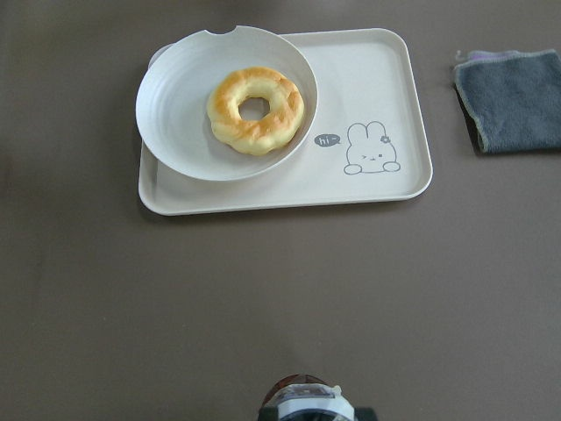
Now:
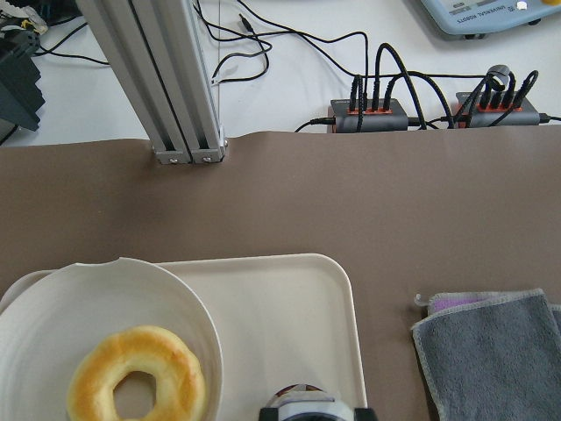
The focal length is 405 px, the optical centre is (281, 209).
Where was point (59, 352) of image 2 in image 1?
[193, 95]
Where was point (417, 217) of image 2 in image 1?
[456, 11]
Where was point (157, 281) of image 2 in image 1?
[263, 45]
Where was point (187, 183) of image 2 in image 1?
out of view
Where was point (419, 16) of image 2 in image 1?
out of view
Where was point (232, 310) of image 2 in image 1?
[317, 69]
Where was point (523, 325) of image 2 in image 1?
[540, 72]
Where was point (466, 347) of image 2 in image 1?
[496, 85]
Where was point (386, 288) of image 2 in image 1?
[433, 55]
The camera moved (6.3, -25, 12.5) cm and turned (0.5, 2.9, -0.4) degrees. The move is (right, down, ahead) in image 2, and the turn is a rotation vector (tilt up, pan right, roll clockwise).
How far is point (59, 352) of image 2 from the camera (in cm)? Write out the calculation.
Same point in image 1: (193, 95)
Lens distortion: small
Without the rotation = (193, 95) rotated by (-0.5, -2.9, 0.4) degrees = (172, 97)
Parallax in y = 97 − 352 = -255 px
Pixels from centre = 97 − 209 = -112 px
Depth = (focal length × move down − pixels from centre × move ahead) ÷ parallax = (405 × (-25) − (-112) × 12.5) ÷ (-255) = (-10125 − (-1400)) ÷ (-255) = -8725 ÷ (-255) = 34.2 cm
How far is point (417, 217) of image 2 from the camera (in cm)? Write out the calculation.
Same point in image 1: (456, 11)
Lens distortion: small
Without the rotation = (456, 11) rotated by (-0.5, -2.9, 0.4) degrees = (433, 20)
Parallax in y = 20 − 217 = -197 px
Pixels from centre = 20 − 209 = -189 px
Depth = (focal length × move down − pixels from centre × move ahead) ÷ parallax = (405 × (-25) − (-189) × 12.5) ÷ (-197) = (-10125 − (-2362.5)) ÷ (-197) = -7762.5 ÷ (-197) = 39.4 cm
